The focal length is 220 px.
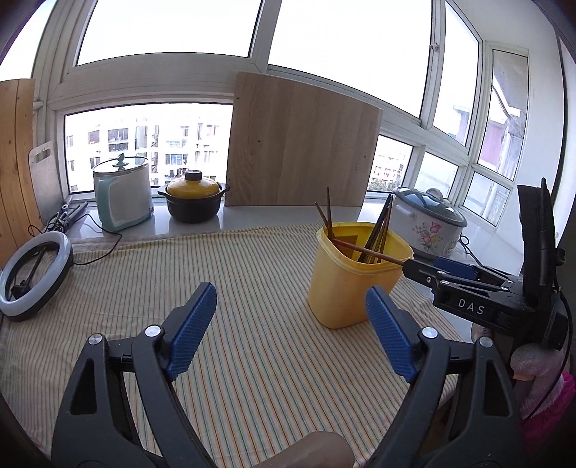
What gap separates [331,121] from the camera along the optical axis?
666 millimetres

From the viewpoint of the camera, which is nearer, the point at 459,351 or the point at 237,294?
the point at 459,351

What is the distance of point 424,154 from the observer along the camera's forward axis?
0.974 m

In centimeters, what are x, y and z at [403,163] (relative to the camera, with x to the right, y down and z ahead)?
(60.5, -33.9, 103.3)

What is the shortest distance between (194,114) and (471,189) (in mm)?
1888

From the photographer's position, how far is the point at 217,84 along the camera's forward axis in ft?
1.675

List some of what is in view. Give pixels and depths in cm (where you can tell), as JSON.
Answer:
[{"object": "yellow-lidded black pot", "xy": [194, 198], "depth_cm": 50.0}, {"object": "wooden board", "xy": [302, 144], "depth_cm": 66.7}, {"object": "pale cooker", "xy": [123, 196], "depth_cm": 40.8}, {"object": "striped cloth", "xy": [233, 288], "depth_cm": 36.9}, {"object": "ring light", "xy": [31, 273]}, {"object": "yellow plastic tub", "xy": [350, 279], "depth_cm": 26.3}]

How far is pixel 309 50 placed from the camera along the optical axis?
60.4 cm

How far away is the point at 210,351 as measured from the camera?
0.253 metres

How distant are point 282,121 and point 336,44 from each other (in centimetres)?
43.2

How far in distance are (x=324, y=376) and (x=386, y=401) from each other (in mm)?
99

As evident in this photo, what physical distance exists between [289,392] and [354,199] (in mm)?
755

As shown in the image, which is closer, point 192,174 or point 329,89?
point 192,174

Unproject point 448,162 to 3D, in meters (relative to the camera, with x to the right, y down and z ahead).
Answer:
(1.116, -0.453, 1.216)

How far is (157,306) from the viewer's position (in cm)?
29.2

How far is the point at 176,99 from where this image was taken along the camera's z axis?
506 millimetres

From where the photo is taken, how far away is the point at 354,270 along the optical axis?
253 mm

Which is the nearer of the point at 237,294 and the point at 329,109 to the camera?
the point at 237,294
